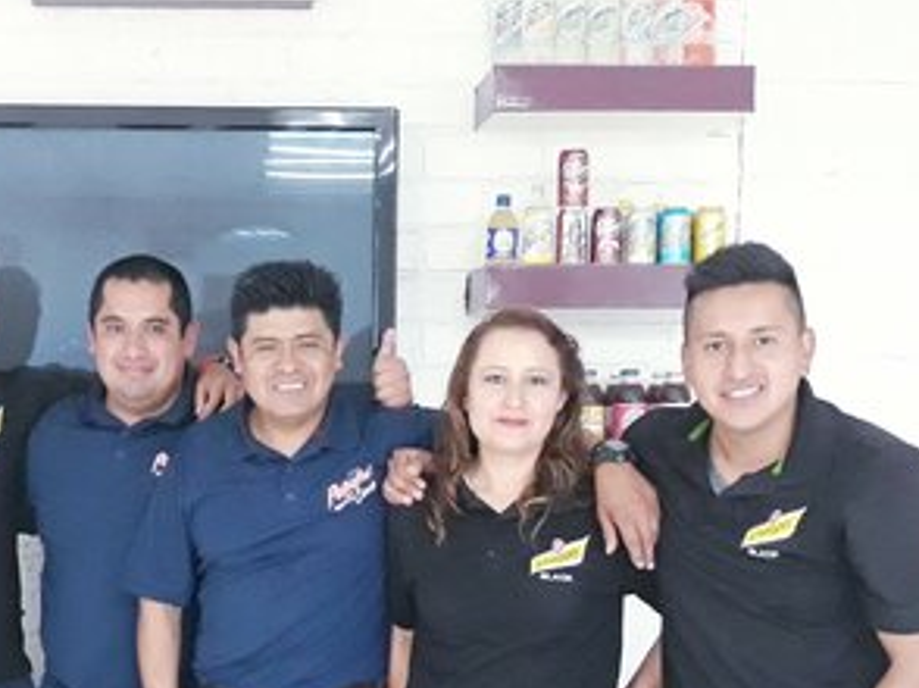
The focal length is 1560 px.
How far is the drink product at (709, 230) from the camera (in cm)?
338.2
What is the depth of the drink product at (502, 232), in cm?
333.7
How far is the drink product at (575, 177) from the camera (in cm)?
335.5
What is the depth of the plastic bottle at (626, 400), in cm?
346.6
